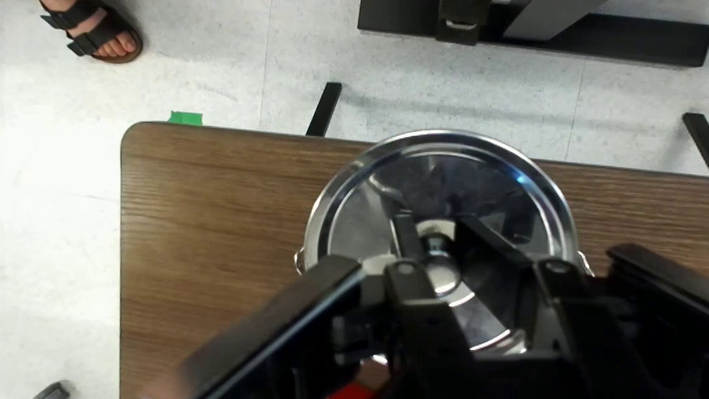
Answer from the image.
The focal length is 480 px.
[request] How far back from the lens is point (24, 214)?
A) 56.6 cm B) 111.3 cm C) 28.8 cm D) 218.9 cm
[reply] B) 111.3 cm
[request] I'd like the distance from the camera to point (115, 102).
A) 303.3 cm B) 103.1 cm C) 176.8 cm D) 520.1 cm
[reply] B) 103.1 cm
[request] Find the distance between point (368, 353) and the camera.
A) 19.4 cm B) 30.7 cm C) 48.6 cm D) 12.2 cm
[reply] D) 12.2 cm
